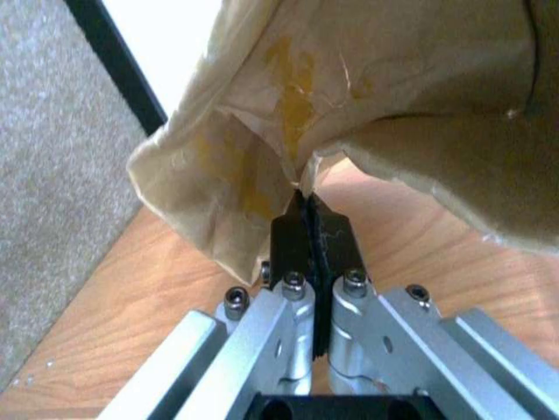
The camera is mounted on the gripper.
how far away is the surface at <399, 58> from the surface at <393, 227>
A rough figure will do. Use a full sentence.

The surface at <393, 227> and the surface at <399, 58> are 8 cm apart.

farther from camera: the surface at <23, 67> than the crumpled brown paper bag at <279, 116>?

Yes

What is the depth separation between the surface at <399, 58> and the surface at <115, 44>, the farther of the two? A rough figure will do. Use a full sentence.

Seen from the camera, the surface at <115, 44> lies further off than the surface at <399, 58> by about 31 cm.

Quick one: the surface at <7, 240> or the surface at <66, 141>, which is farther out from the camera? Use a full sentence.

Depth comparison of the surface at <66, 141> and the surface at <7, 240>: the farther is the surface at <66, 141>.

